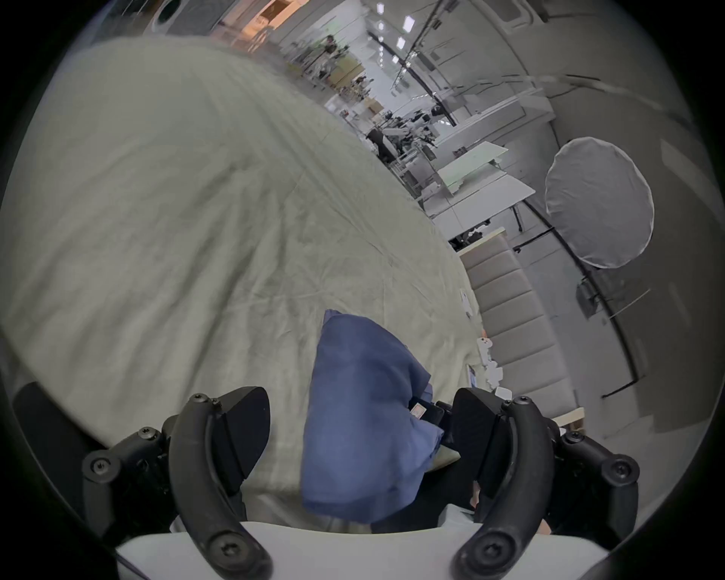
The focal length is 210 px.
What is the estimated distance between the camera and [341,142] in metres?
0.527

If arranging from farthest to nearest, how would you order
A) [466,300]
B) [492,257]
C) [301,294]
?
[492,257]
[466,300]
[301,294]

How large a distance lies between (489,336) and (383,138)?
362.6 centimetres

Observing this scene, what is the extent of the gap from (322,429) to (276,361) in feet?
0.215

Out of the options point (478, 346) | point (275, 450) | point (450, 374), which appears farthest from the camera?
point (478, 346)

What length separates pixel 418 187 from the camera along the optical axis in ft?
15.497

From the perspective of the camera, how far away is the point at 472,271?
122.1 centimetres

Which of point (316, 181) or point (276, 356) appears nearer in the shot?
point (276, 356)

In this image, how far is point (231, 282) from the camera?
0.150 metres

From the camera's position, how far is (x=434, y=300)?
56.5cm

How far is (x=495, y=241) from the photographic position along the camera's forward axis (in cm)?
120.4

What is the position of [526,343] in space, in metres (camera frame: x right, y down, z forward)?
(0.771, 0.246, 0.809)

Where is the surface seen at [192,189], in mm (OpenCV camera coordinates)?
(-154, -91, 140)

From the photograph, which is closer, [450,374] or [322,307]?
[322,307]

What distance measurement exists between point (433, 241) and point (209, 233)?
90.6 centimetres

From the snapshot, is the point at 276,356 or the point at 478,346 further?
the point at 478,346

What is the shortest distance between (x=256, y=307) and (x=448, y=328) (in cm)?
53.0

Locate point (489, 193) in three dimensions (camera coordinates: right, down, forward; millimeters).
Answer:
(2036, -1570, 2836)

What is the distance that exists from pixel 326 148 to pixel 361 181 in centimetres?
12.0

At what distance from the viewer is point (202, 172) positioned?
0.502ft

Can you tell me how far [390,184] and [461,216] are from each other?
2733 mm

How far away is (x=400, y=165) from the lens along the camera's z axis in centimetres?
415.6

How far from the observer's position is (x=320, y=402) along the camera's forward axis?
16.0cm
